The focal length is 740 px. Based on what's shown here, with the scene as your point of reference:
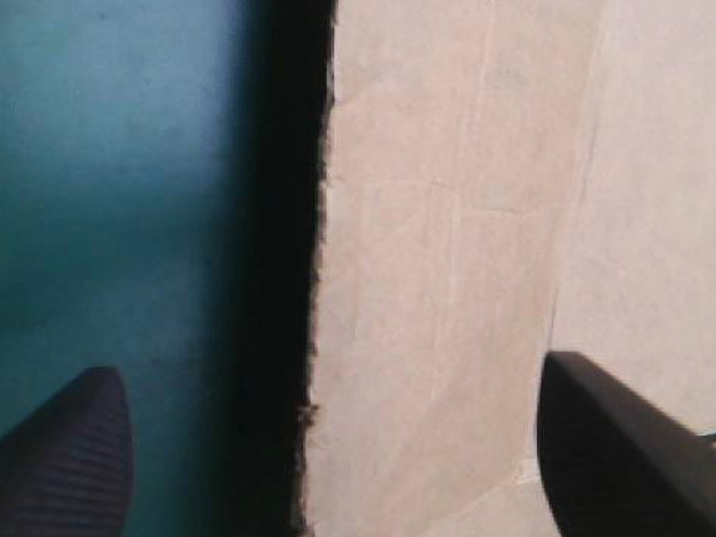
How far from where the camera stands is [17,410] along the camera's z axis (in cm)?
15.6

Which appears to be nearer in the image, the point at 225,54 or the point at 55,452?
the point at 55,452

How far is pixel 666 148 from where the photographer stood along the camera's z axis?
0.23m

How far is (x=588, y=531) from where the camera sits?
0.10m

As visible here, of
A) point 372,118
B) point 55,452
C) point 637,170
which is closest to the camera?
point 55,452

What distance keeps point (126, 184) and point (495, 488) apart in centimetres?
13.7

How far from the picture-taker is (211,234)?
0.547 ft

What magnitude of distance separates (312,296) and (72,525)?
6.4cm

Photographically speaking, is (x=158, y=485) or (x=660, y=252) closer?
(x=158, y=485)

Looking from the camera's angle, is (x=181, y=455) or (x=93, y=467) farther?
(x=181, y=455)

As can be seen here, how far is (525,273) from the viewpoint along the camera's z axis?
0.687 ft

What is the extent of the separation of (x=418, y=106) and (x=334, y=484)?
0.273 feet

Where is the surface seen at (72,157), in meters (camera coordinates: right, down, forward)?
(-0.058, -0.023, 0.148)

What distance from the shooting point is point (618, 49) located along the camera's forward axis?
0.693 ft

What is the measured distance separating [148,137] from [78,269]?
3.2cm

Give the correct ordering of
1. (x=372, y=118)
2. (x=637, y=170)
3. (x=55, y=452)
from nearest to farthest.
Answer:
(x=55, y=452) → (x=372, y=118) → (x=637, y=170)

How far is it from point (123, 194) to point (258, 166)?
31 mm

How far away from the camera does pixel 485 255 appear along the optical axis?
0.19m

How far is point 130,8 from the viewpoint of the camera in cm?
14.6

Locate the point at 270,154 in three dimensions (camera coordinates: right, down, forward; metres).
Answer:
(-0.020, -0.026, 0.169)

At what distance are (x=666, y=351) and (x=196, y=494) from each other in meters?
0.16

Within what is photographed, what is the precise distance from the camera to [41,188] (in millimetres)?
147

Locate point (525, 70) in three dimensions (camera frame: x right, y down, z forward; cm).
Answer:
(4.3, -5.1, 19.1)
